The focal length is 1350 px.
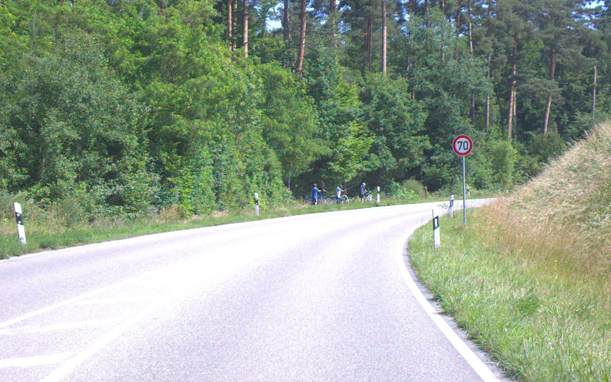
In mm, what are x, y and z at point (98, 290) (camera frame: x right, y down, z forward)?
(-2873, 1374, 18696)

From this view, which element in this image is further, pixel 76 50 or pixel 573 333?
pixel 76 50

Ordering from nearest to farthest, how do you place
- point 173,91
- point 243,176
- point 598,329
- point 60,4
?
1. point 598,329
2. point 173,91
3. point 60,4
4. point 243,176

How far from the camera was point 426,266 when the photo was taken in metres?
24.3

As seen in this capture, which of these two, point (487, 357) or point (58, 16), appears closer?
point (487, 357)

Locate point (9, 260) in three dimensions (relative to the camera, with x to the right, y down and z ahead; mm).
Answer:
(-5473, 1269, 24876)

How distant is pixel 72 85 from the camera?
4579 centimetres

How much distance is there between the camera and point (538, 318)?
14.0 m

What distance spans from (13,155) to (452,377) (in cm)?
3814

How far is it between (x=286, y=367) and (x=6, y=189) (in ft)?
108

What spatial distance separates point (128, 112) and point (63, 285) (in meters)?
31.4

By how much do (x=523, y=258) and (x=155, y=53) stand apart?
1422 inches

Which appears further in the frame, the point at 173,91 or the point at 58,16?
the point at 58,16

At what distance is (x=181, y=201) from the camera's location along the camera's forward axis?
182 ft

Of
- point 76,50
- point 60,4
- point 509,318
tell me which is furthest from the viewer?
point 60,4

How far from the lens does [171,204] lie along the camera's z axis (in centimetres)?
5459

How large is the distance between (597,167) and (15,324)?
27.3m

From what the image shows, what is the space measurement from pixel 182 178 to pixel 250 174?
1105 cm

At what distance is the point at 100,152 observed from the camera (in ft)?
165

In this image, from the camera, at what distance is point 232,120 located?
187ft

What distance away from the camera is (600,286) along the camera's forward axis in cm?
1877

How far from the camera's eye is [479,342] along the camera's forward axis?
13096 millimetres

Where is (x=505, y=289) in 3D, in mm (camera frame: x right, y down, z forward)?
(2559, 1252, 17234)
